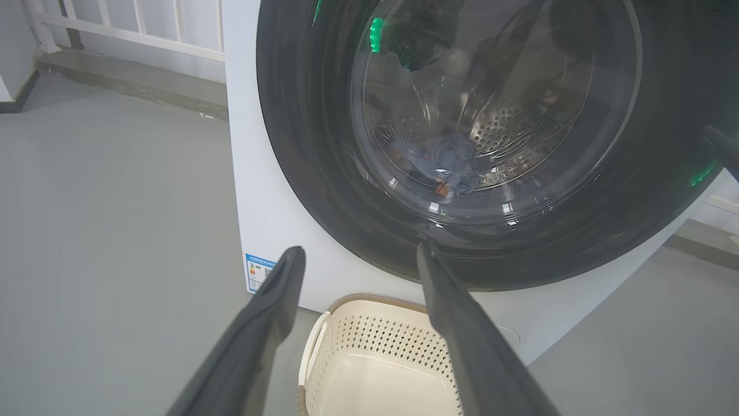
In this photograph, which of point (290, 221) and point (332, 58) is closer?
point (332, 58)

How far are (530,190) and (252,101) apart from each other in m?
0.365

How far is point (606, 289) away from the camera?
0.394 metres

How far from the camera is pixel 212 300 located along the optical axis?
544 millimetres

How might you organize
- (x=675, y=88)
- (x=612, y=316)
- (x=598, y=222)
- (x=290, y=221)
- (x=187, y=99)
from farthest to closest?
1. (x=187, y=99)
2. (x=612, y=316)
3. (x=290, y=221)
4. (x=598, y=222)
5. (x=675, y=88)

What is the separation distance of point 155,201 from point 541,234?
86.0 centimetres

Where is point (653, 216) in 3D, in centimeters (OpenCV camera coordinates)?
(29.5, 1.7, 28.0)

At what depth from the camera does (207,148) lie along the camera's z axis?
3.180 feet

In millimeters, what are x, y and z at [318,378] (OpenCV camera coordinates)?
(-80, 285, 449)

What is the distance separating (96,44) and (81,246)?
109.7cm

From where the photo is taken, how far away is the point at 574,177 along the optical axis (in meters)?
0.327

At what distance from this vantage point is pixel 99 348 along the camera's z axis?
43.7 cm

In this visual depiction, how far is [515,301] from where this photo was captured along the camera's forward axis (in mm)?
440

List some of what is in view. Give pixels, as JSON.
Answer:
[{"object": "clothes", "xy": [447, 161]}]

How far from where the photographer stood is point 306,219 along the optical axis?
0.422 metres

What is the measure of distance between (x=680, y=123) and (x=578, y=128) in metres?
0.086

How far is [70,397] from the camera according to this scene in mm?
375

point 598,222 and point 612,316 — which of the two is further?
point 612,316
